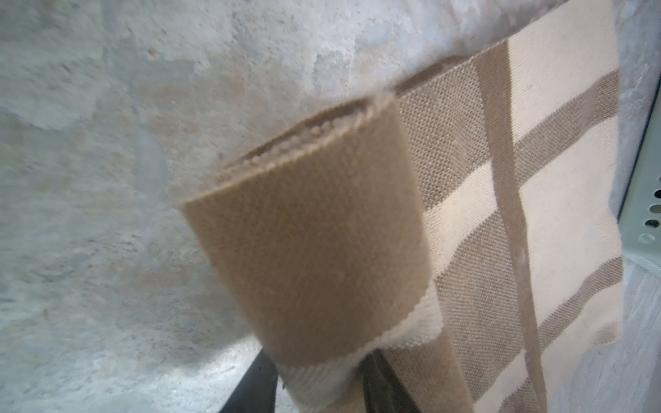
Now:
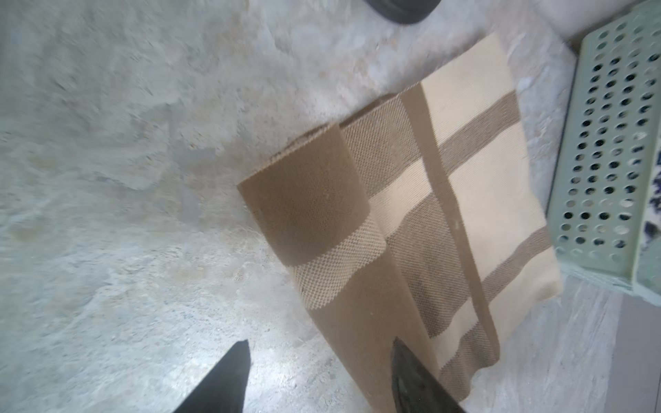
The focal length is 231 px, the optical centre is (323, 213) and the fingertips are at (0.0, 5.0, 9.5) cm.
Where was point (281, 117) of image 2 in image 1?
[306, 16]
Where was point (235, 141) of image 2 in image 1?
[230, 52]
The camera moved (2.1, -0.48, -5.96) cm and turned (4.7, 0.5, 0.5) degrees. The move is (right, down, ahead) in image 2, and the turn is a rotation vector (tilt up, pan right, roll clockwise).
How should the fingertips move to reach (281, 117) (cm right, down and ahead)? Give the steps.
Same point in image 1: (306, 16)
Lens distortion: small
With the camera's turn undone = (306, 16) rotated by (-4.7, -0.5, -0.5) degrees = (304, 47)
Disparity in y = 47 - 117 = -70 px
Pixels from centre = 47 - 213 = -166 px
Depth = (focal length * move down - pixels from centre * move ahead) / disparity = (231 * (-0.48) - (-166) * (-5.96)) / (-70) = (-110.88 - 989.36) / (-70) = -1100.24 / (-70) = 15.7 cm
Right of the camera ≈ -2.9 cm
Down from the camera ≈ -6.2 cm
From the fingertips = (right, down, depth) - fingertips = (-2.9, -6.2, 15.7) - (0.0, 5.0, 9.5) = (-2.9, -11.2, 6.2) cm
If I closed now, would that point be between the fingertips? no
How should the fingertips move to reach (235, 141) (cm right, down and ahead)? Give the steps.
Same point in image 1: (230, 52)
Lens distortion: small
With the camera's turn undone = (230, 52) rotated by (-4.7, -0.5, -0.5) degrees = (231, 79)
Disparity in y = 79 - 141 = -62 px
Pixels from centre = 79 - 213 = -134 px
Depth = (focal length * move down - pixels from centre * move ahead) / disparity = (231 * (-0.48) - (-134) * (-5.96)) / (-62) = (-110.88 - 798.64) / (-62) = -909.52 / (-62) = 14.7 cm
Right of the camera ≈ -5.6 cm
Down from the camera ≈ -4.3 cm
From the fingertips = (right, down, depth) - fingertips = (-5.6, -4.3, 14.7) - (0.0, 5.0, 9.5) = (-5.6, -9.3, 5.2) cm
If I closed now, would that point be between the fingertips? no
